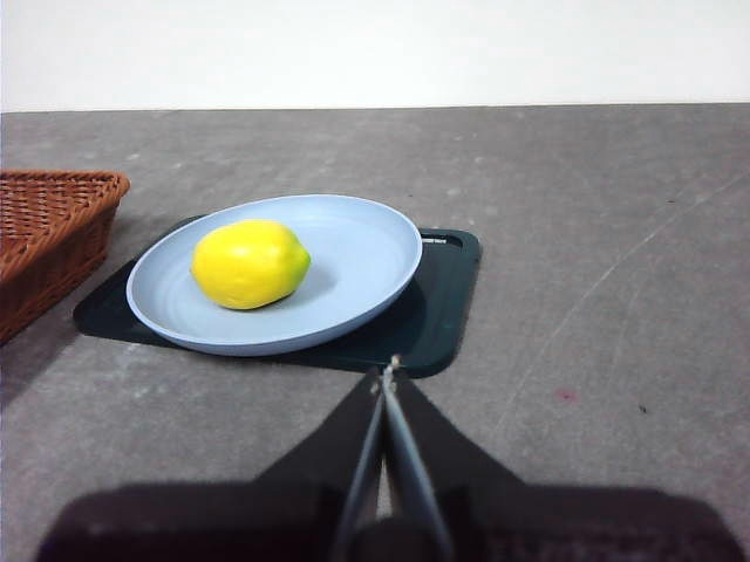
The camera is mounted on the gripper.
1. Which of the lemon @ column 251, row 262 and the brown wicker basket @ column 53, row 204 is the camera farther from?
The brown wicker basket
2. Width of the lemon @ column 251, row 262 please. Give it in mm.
70 mm
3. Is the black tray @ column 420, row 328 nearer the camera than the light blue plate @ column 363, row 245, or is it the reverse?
The black tray
